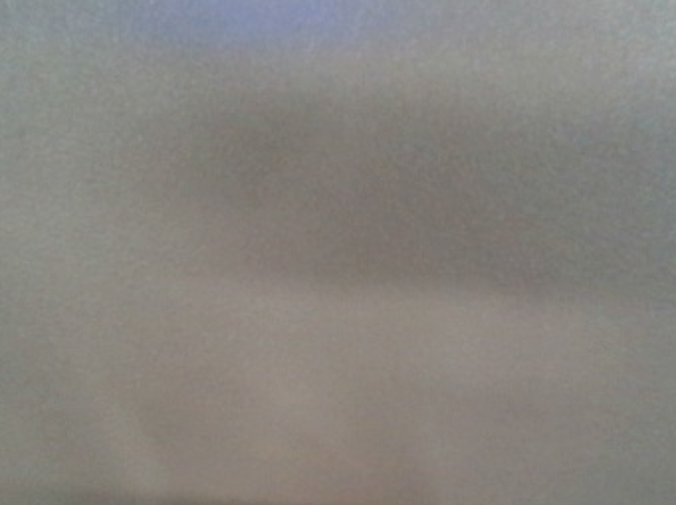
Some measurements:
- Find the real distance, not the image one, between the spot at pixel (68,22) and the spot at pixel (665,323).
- 11.0cm
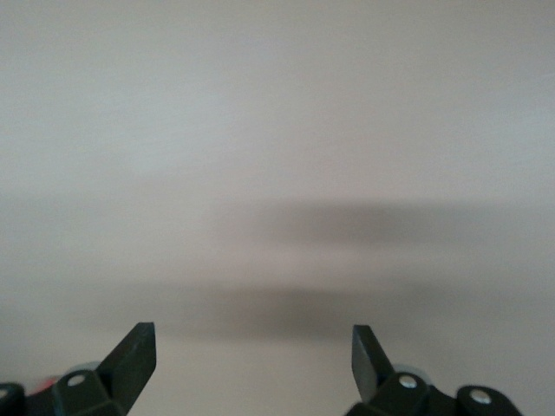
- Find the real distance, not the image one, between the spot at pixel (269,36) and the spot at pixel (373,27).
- 7.2cm
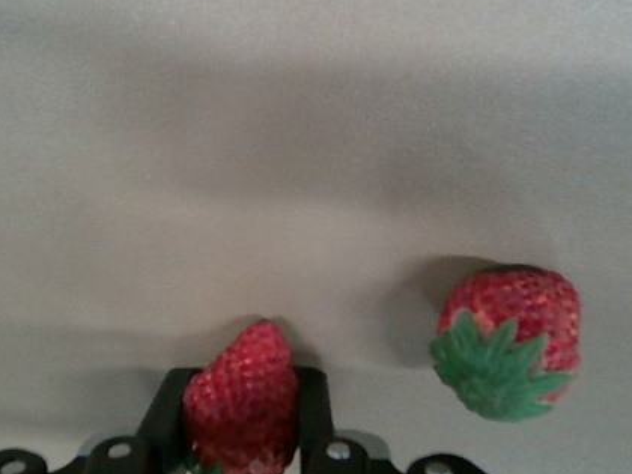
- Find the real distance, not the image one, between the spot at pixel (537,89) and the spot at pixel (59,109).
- 10.7cm
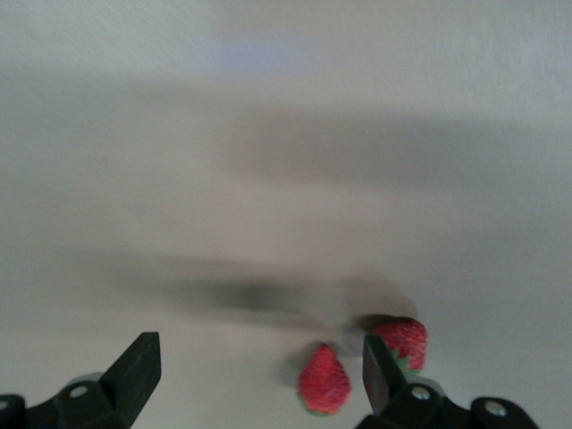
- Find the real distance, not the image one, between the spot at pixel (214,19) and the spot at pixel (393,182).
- 10.9cm
